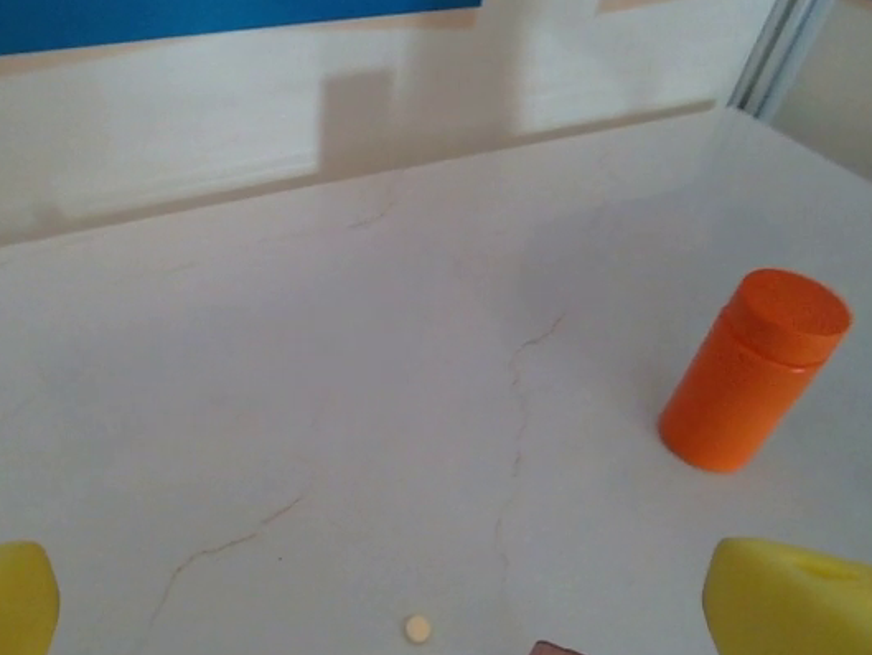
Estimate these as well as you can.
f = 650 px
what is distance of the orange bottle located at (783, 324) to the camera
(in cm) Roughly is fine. 30
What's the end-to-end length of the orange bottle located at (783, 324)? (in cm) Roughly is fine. 12
